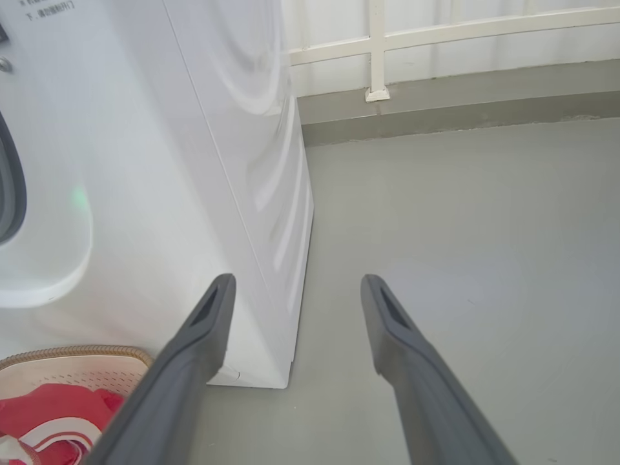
Seen from the camera, which is farther off, the spot at pixel (4, 252) or the spot at pixel (585, 114)?
The spot at pixel (585, 114).

Could you estimate how far the spot at pixel (20, 340) is from the camera? Roughly is fine.
15 in.

So how far away from us is the spot at pixel (536, 193) in this picture? Roughly is fine.
25 in.

I want to know how far the spot at pixel (338, 175) is from the camera. Roughly is fine.
31 in.

Hey, which is nearer the camera, the spot at pixel (507, 383) or the spot at pixel (567, 266)?
The spot at pixel (507, 383).

distance the spot at pixel (338, 175) and the spot at pixel (4, 252)
Roughly is fine.
25 in.

If you measured straight from the spot at pixel (567, 266) to the spot at pixel (20, 340) with a ruler, what would you get? Roughly is fine.
31 in.

Could you tell me how far apart the spot at pixel (536, 193) and the spot at pixel (507, 383) really are? Roughly is fine.
16 in.

